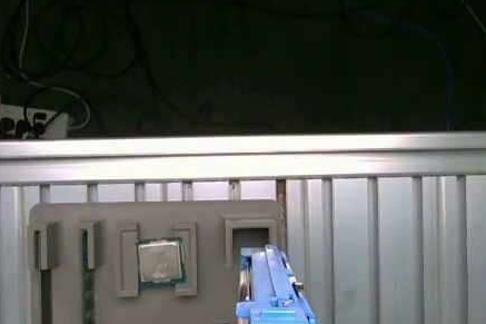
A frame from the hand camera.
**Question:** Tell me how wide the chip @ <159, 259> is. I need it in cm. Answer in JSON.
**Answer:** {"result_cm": 3.3}

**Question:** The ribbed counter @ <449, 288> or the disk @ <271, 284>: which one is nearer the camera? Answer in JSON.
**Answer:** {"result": "disk"}

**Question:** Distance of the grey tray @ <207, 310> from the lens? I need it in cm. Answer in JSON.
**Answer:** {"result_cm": 36.2}

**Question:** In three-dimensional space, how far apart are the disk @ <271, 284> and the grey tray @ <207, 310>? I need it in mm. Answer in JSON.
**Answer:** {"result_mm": 211}

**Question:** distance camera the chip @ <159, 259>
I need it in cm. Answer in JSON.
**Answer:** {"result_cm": 34.9}

